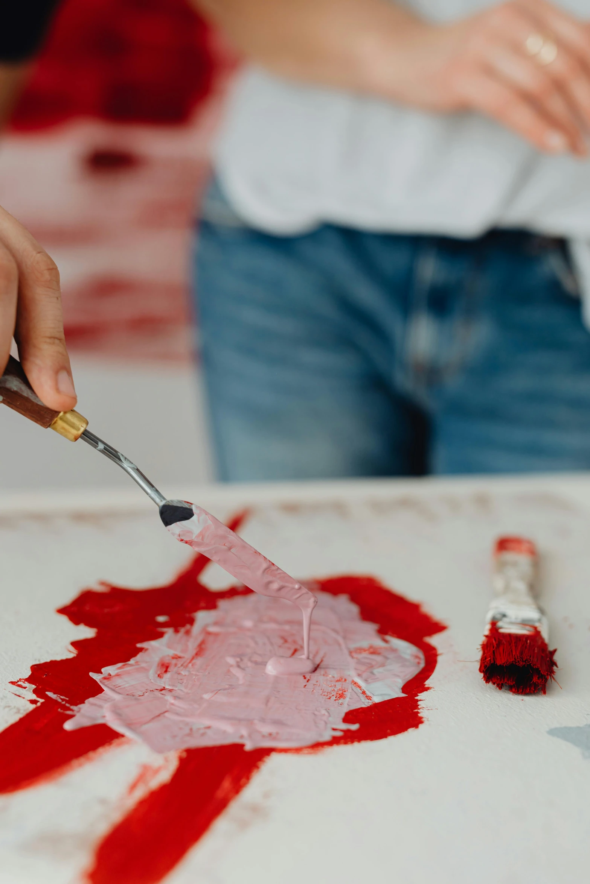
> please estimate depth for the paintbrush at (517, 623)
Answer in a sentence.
Relative to the camera, the paintbrush at (517, 623) sits at a depth of 78.3 cm.
